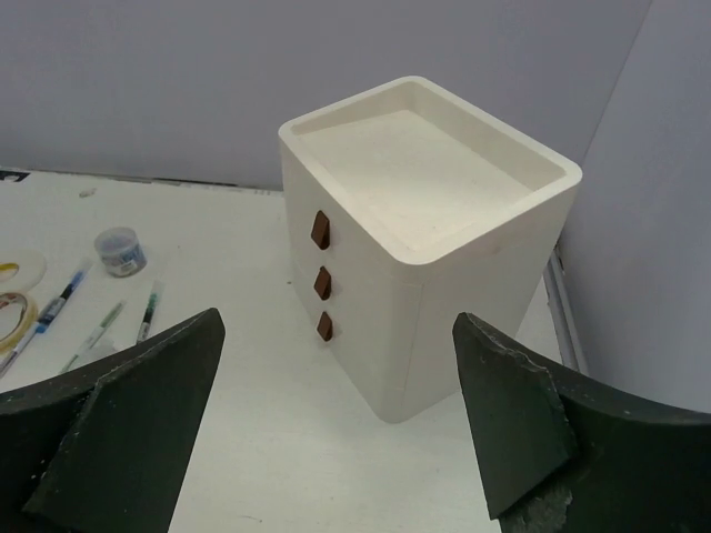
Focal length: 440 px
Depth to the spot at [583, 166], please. 723 mm
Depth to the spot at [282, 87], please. 725 mm
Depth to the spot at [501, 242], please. 366 mm
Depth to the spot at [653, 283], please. 492 mm
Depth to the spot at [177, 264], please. 687 mm
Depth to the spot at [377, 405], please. 498 mm
